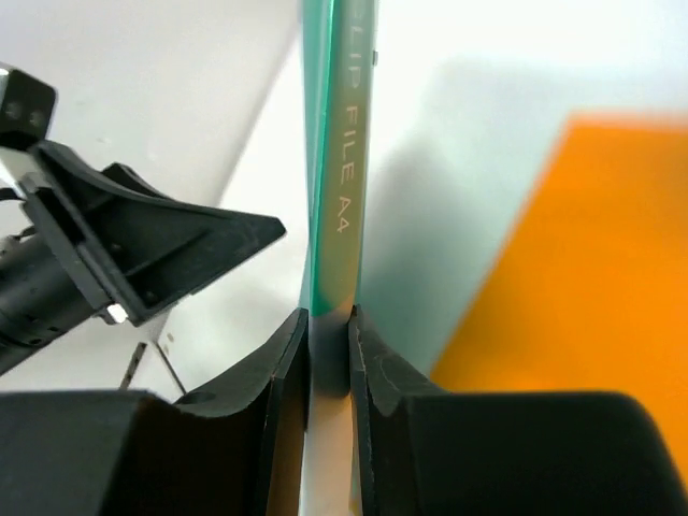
The camera sees the surface at column 74, row 73 at a depth of 551 millimeters.
Looking through the camera, the surface at column 166, row 191 is about 646 millimeters away.
The distance of the surface at column 414, row 72 from the orange file at pixel column 585, row 280 is about 290 millimeters.
